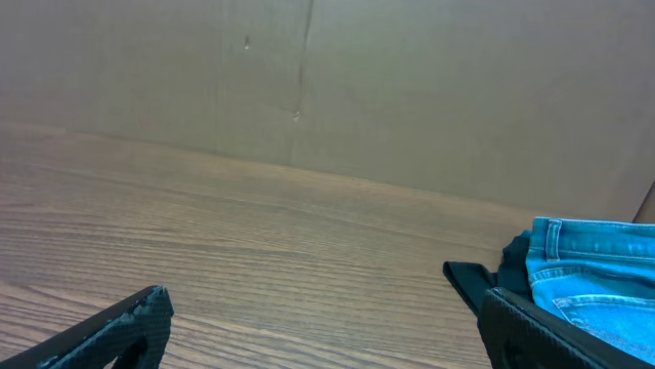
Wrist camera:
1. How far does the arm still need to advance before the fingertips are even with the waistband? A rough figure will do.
247 mm
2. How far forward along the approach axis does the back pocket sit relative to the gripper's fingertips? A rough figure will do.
178 mm
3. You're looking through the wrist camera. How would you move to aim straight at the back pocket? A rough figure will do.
Right: 294 mm and down: 192 mm
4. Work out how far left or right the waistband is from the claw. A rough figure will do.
Right: 276 mm
